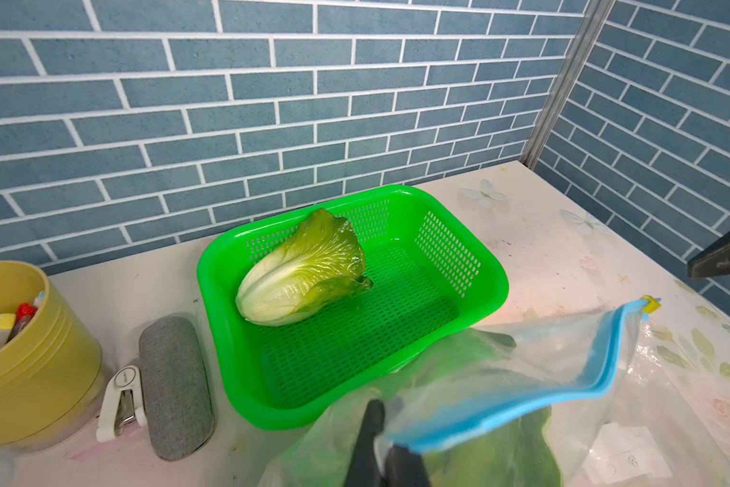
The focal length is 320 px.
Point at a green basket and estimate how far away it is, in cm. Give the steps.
Location: (288, 368)
Opposite edges: (218, 358), (452, 215)
Size in pixels = √((452 − 218)² + (358 − 215)²) = 274 px
Physical size ≈ 35.5 cm
Depth = focal length × physical size / size in pixels = 320 × 35.5 / 274 = 41.5 cm
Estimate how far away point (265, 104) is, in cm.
48.5
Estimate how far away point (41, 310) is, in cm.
27.2
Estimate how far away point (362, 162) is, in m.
0.649
